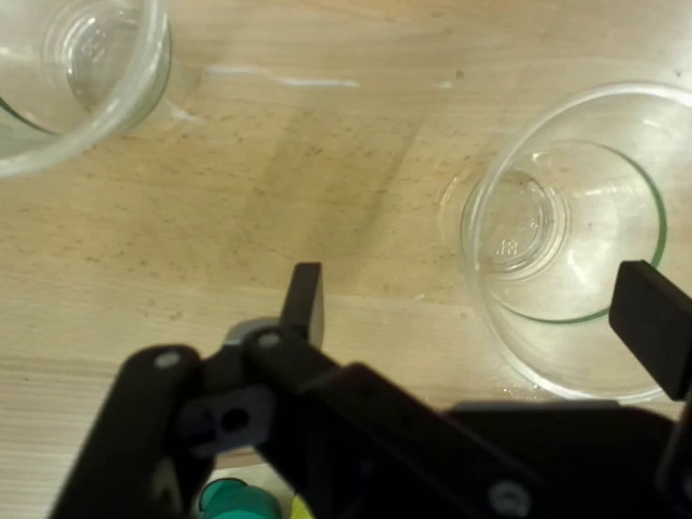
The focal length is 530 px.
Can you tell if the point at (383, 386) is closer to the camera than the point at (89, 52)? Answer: yes
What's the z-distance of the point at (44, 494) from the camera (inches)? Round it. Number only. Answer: 10
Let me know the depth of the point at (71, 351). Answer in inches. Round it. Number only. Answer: 10
